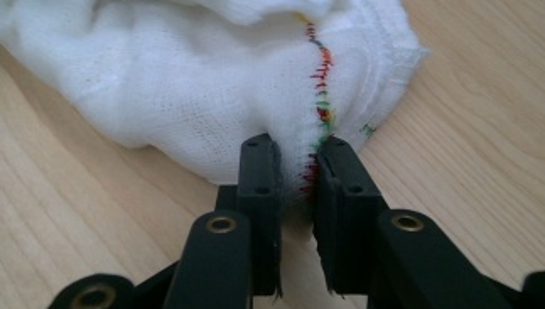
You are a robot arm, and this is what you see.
Is pixel (304,240) located more distant from the camera compared to pixel (415,132)? Return a boolean.
false
Is pixel (297,117) located more distant from the camera compared to pixel (373,152)? Return a boolean.
false
Is pixel (147,98) located more distant from the camera compared to pixel (377,70)? Return a boolean.
false
what depth is the cloth @ (184,80) at
In m, please.
0.095 m
Compute the depth of pixel (9,287) in camera coordinates. In m, please.
0.101 m
How far from pixel (373,152) is the cloth @ (184,80)? In m, please.
0.072 m
